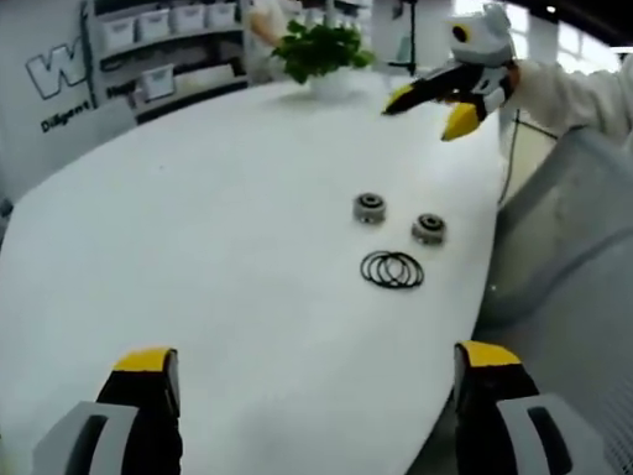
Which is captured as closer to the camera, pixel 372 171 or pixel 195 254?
pixel 195 254

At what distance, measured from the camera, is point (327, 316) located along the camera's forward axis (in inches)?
8.57

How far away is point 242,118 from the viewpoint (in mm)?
691

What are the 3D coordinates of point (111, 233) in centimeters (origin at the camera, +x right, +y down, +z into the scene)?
(-30.5, -0.3, 30.6)

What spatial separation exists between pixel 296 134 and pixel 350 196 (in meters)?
0.280

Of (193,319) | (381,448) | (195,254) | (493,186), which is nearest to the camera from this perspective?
(381,448)

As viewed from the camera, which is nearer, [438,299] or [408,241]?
[438,299]

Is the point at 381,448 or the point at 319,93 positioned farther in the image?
the point at 319,93

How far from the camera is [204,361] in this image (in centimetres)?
18.2

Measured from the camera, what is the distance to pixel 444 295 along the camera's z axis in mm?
228

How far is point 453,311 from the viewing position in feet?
0.699

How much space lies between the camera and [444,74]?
249 mm

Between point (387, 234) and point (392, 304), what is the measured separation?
0.317ft

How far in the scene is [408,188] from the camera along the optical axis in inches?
14.57

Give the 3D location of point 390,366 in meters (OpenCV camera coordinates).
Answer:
(0.057, 0.100, 0.180)

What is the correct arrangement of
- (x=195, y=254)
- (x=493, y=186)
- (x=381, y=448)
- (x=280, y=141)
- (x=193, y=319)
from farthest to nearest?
(x=280, y=141) → (x=493, y=186) → (x=195, y=254) → (x=193, y=319) → (x=381, y=448)

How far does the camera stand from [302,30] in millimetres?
708

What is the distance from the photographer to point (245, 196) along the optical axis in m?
0.364

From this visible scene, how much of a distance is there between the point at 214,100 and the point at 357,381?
117.3 centimetres

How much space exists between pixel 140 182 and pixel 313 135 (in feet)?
1.246

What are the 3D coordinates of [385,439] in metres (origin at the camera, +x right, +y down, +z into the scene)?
(0.047, 0.139, 0.136)

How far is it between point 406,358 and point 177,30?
245.6 cm

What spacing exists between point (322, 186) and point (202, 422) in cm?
32.8
